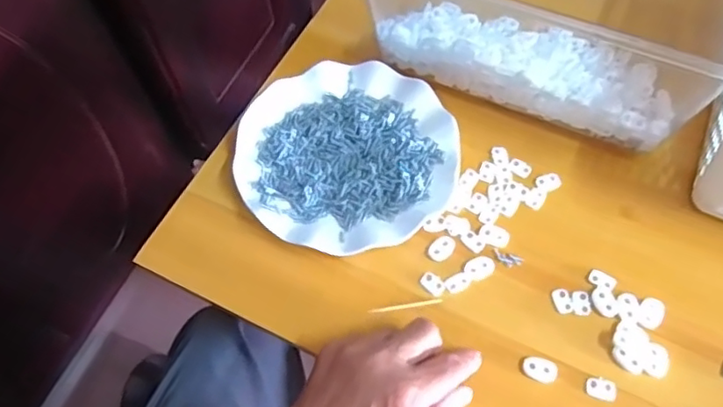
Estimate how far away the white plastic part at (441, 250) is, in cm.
47.2
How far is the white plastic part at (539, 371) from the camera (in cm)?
42.7
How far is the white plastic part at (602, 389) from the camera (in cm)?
42.0
